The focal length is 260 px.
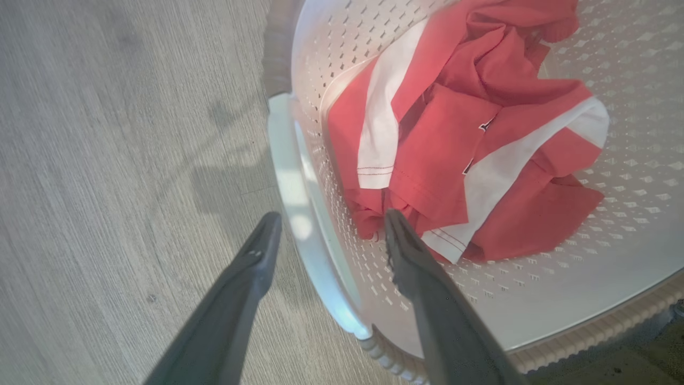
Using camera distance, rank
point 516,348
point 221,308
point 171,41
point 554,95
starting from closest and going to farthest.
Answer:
1. point 221,308
2. point 516,348
3. point 554,95
4. point 171,41

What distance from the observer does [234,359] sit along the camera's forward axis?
0.062 meters

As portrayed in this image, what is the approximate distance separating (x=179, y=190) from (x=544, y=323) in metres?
0.305

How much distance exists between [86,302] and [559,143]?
453 millimetres

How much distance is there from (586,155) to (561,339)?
0.418ft

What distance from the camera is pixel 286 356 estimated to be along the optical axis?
0.294m

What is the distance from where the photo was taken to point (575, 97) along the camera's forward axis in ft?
0.490

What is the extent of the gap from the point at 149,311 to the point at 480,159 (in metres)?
0.350

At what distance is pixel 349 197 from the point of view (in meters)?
0.225

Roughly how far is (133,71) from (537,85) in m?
0.326

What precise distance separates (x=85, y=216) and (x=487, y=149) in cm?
36.6

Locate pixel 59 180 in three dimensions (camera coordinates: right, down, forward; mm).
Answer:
(-272, -4, 239)

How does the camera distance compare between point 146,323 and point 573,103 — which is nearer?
point 573,103

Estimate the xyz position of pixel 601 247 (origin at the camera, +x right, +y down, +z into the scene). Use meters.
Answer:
(0.192, 0.046, 0.185)

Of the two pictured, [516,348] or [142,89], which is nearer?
[516,348]

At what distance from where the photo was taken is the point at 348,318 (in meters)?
0.106

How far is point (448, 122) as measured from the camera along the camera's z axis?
19.2 centimetres

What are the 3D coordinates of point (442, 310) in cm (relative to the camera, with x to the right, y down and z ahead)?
(2.5, 3.1, 6.3)

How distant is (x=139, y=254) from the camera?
10.16 inches

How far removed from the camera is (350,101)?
0.214 m

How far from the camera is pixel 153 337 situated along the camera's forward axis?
27.3 centimetres

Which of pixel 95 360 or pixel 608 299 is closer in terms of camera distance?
pixel 608 299

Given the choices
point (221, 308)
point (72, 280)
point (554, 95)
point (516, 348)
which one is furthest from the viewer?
point (72, 280)
